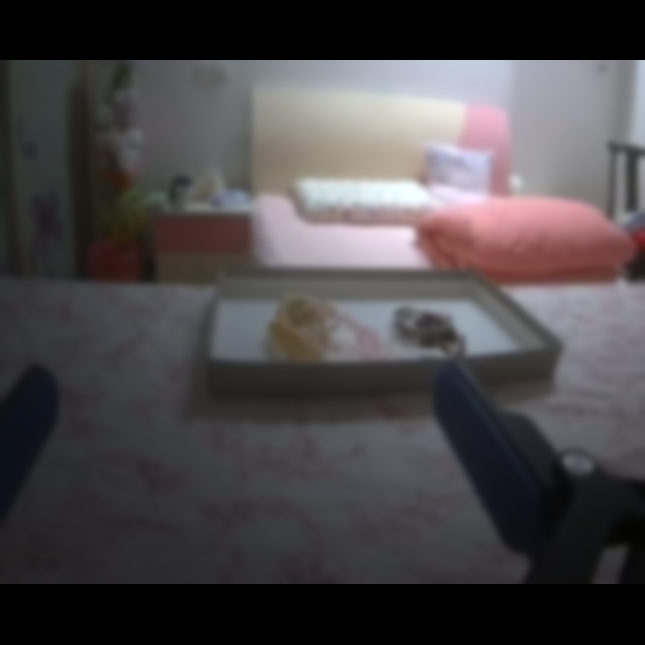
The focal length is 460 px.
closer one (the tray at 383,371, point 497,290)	The tray at 383,371
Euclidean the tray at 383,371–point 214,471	15.3 cm
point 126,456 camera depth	27.8 cm
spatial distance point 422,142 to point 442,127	14.8 cm
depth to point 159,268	202.7 cm
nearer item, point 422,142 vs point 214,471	Point 214,471
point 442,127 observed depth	223.1 cm
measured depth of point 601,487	6.8 cm
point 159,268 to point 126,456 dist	188.9 cm
